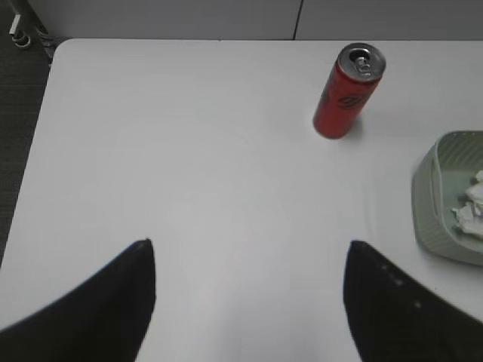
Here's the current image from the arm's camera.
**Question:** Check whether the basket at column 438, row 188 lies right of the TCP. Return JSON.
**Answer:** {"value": true}

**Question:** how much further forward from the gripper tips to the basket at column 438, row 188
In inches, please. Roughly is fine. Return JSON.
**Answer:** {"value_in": 11}

